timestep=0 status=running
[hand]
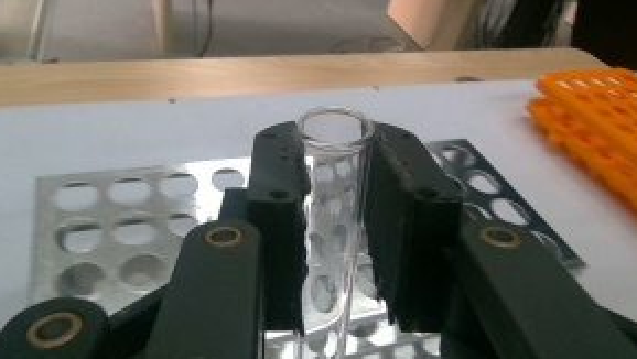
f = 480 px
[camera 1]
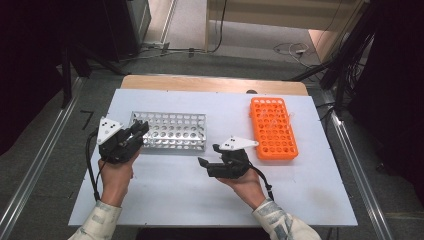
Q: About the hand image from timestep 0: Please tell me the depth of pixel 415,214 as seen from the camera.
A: Pixel 415,214 sits about 8 centimetres away.
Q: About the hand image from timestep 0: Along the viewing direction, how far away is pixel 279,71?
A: About 50 centimetres.
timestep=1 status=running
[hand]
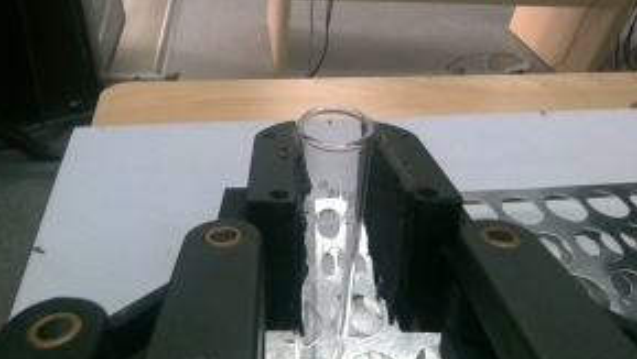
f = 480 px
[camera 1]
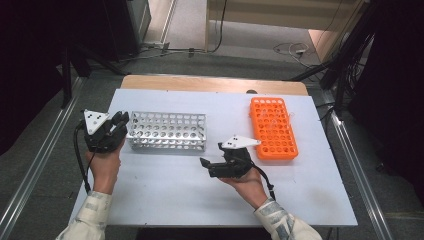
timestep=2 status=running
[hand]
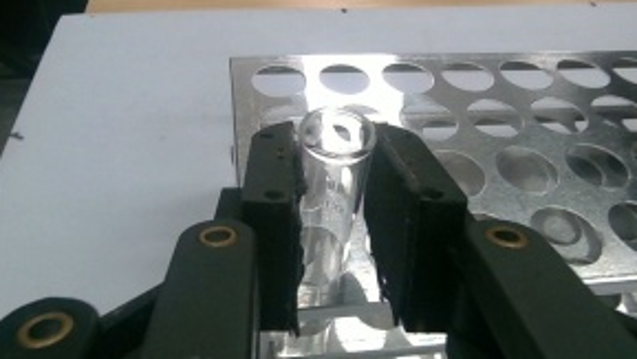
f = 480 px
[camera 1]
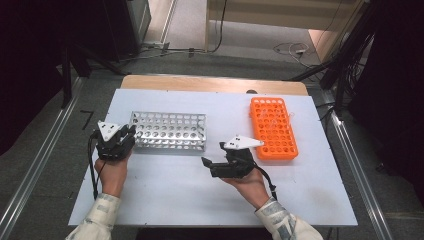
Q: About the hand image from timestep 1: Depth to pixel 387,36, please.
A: Roughly 205 centimetres.
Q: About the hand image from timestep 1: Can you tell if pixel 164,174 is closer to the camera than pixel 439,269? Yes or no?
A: no
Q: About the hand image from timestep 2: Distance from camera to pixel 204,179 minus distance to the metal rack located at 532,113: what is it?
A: By about 6 centimetres.
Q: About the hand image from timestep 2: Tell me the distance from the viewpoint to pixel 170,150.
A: It's 24 centimetres away.
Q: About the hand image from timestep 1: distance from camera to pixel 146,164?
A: Pixel 146,164 sits about 34 centimetres away.
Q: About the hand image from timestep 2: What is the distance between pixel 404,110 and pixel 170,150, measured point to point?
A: Around 13 centimetres, point to point.
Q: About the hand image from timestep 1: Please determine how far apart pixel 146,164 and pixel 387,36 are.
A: Roughly 187 centimetres.
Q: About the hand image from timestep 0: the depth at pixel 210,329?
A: 6 centimetres from the camera.
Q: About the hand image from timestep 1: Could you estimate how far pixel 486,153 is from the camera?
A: Roughly 39 centimetres.
